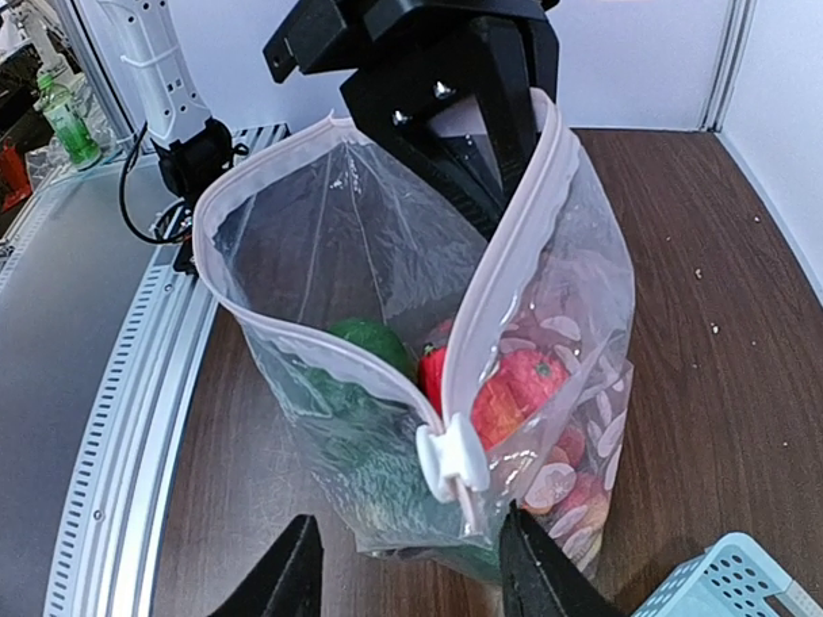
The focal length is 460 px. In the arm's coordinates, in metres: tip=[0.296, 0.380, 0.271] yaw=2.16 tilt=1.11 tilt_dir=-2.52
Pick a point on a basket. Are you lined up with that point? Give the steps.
Basket: at (737, 577)
Going straight down, the gripper lands at: (438, 587)
Error right in the picture ≈ 0.207 m
Error up in the picture ≈ -0.032 m (measured parallel to the ground, though from here the point appears above the landing spot)
Picture right, in the arm's axes = (cos(yaw), sin(yaw)) = (cos(2.16), sin(2.16)) = (-0.556, 0.831)
Picture up, in the arm's axes = (-sin(yaw), cos(yaw)) = (-0.831, -0.556)
Move = error right × picture right + error up × picture up = 0.207 × (-0.556, 0.831) + (-0.032) × (-0.831, -0.556) = (-0.088, 0.190) m
Goal = tip + move = (0.296, 0.380) + (-0.088, 0.190) = (0.208, 0.570) m
Length of the move = √((-0.088)² + 0.190²) = 0.209 m
Lined up (within 0.02 m)? 0.209 ≥ 0.02, so no
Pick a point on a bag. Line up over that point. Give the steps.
Bag: at (318, 234)
Going straight down, the gripper lands at: (438, 587)
Error right in the picture ≈ -0.051 m
Error up in the picture ≈ 0.156 m
Picture right, in the arm's axes = (cos(yaw), sin(yaw)) = (cos(2.16), sin(2.16)) = (-0.556, 0.831)
Picture up, in the arm's axes = (-sin(yaw), cos(yaw)) = (-0.831, -0.556)
Move = error right × picture right + error up × picture up = -0.051 × (-0.556, 0.831) + 0.156 × (-0.831, -0.556) = (-0.101, -0.129) m
Goal = tip + move = (0.296, 0.380) + (-0.101, -0.129) = (0.195, 0.251) m
Length of the move = √((-0.101)² + (-0.129)²) = 0.164 m
Lined up before moving (within 0.02 m)? 0.164 ≥ 0.02, so no
